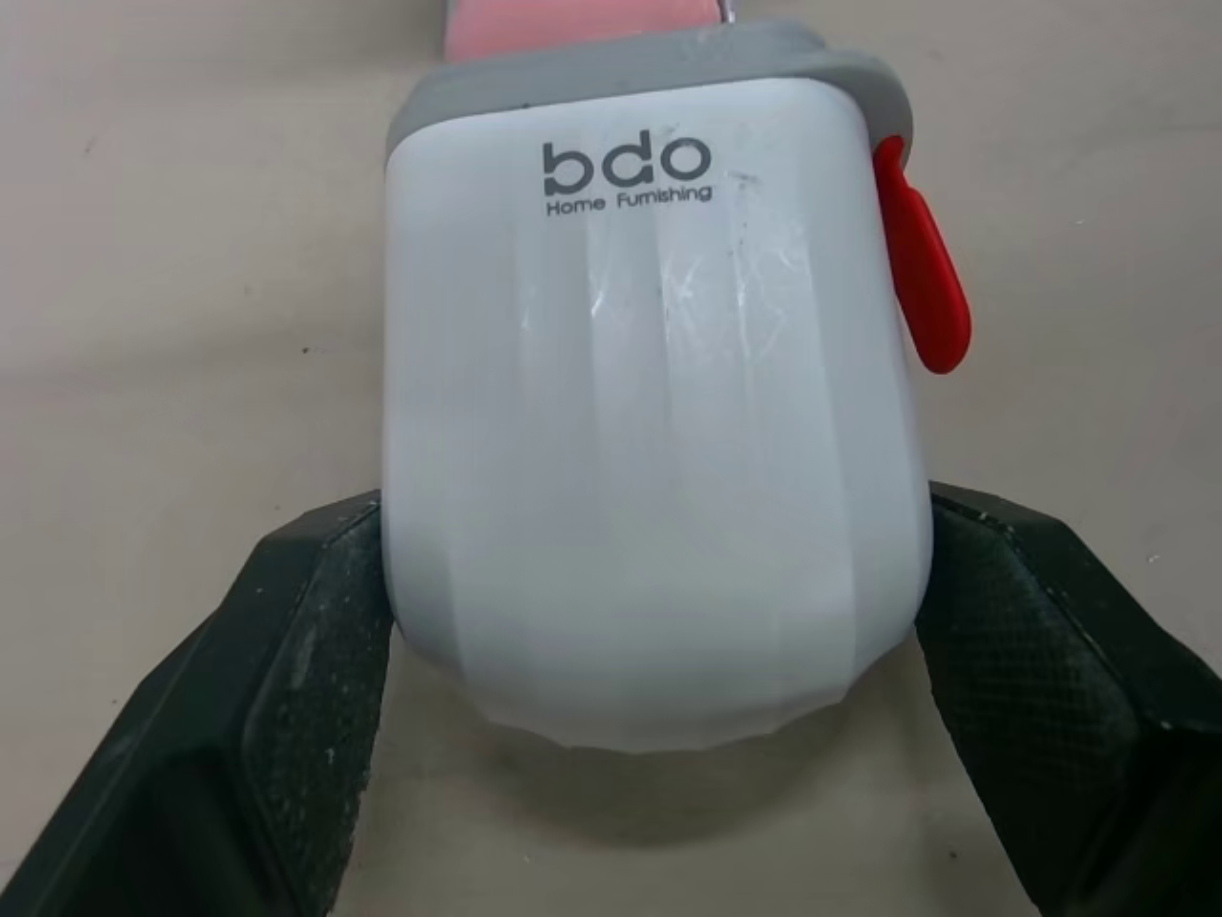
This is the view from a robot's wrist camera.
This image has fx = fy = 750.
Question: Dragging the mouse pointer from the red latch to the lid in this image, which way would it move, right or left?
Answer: Left

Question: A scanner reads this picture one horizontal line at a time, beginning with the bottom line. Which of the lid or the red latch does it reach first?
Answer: The lid

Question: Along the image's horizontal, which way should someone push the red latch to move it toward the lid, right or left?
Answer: Left

